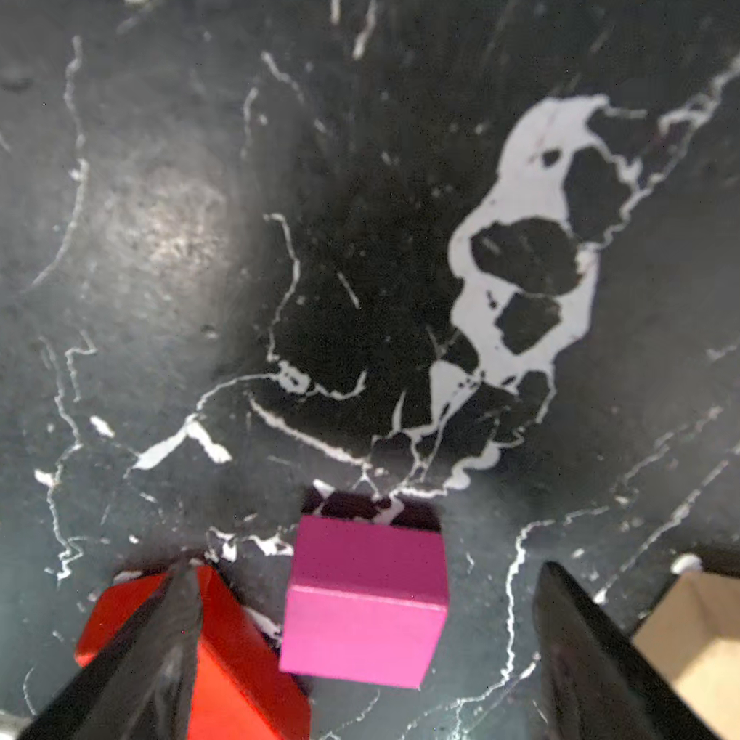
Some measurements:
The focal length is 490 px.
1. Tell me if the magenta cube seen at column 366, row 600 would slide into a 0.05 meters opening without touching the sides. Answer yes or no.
Yes.
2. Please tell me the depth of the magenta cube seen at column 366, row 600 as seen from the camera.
9.1 centimeters.
